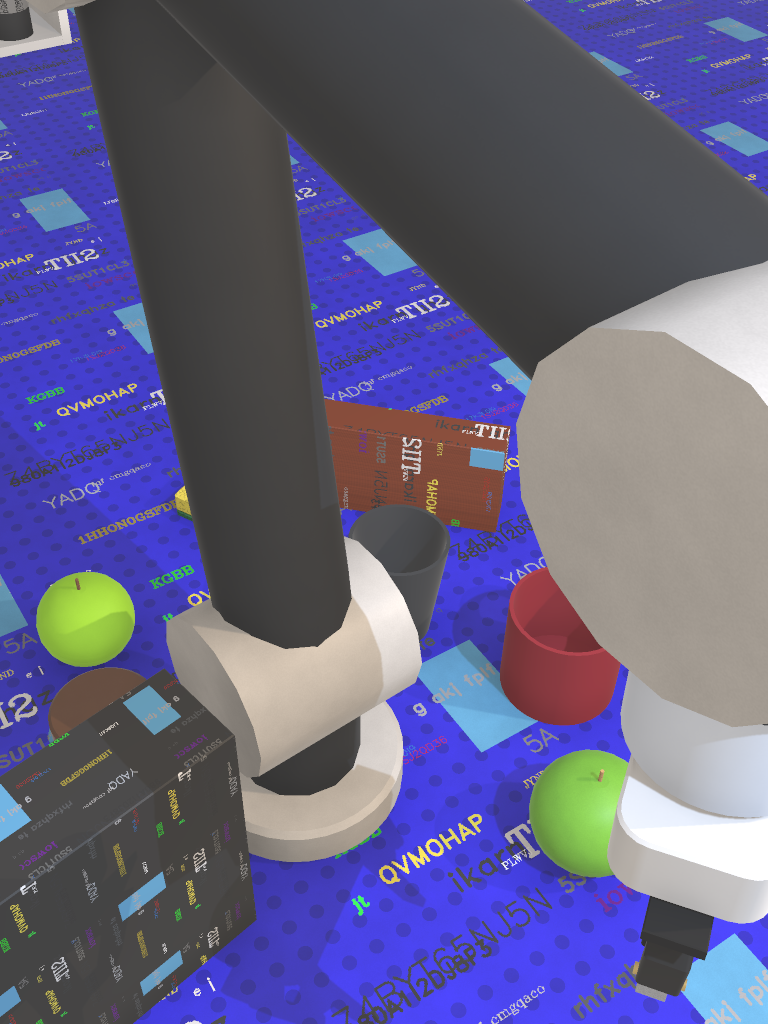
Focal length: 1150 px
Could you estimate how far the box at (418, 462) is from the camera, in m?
0.955 m.
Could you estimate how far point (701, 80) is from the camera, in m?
1.701 m.
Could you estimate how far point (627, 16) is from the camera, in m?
1.884 m.
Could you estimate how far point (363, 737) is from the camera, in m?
0.791 m.
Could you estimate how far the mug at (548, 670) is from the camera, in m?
0.807 m.
